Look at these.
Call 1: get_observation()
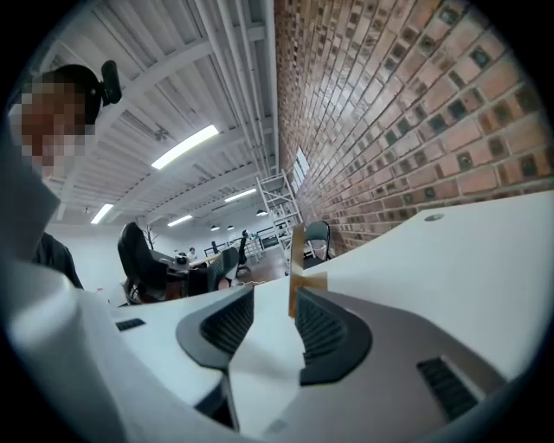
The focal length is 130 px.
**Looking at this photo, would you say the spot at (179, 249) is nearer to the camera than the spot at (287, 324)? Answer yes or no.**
No

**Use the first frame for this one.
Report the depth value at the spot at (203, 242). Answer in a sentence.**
The spot at (203, 242) has a depth from the camera of 15.4 feet.

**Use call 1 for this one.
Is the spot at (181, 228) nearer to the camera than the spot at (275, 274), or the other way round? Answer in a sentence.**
Between the spot at (181, 228) and the spot at (275, 274), the nearer to the camera turns out to be the spot at (275, 274).

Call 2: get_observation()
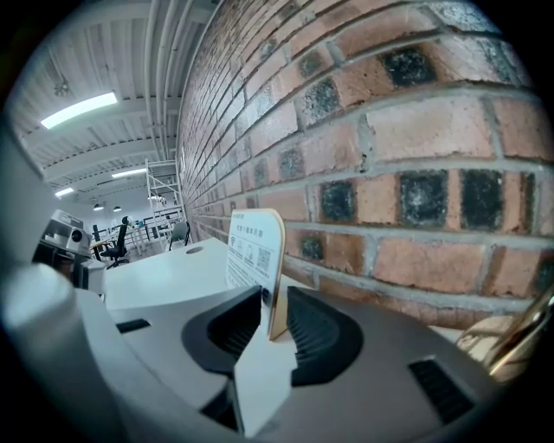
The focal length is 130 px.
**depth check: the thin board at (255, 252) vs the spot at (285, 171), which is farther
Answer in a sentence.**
Between the thin board at (255, 252) and the spot at (285, 171), the one lying at greater depth is the spot at (285, 171).

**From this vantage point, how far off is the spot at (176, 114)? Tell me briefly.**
The spot at (176, 114) sits 5.4 feet from the camera.

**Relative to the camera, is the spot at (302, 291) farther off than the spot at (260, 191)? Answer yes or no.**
No

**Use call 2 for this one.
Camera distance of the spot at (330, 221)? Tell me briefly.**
The scene depth at the spot at (330, 221) is 0.5 feet.

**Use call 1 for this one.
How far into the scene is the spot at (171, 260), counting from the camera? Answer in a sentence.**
The estimated depth of the spot at (171, 260) from the camera is 0.6 feet.

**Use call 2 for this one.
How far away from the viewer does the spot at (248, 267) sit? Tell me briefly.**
The spot at (248, 267) is at a depth of 0.4 feet.

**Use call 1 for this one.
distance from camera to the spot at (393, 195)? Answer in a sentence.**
From where the picture was taken, the spot at (393, 195) is about 1.5 feet away.

